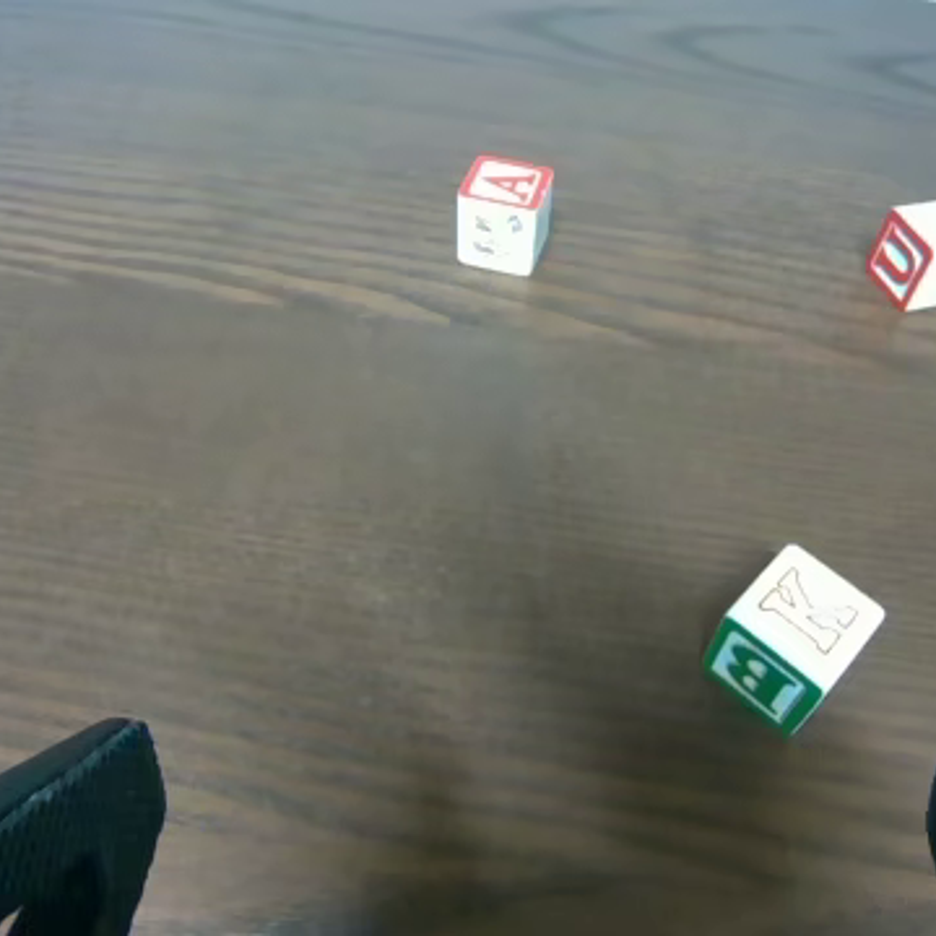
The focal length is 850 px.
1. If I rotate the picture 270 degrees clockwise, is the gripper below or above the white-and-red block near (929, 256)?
below
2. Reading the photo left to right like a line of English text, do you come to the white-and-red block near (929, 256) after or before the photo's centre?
after
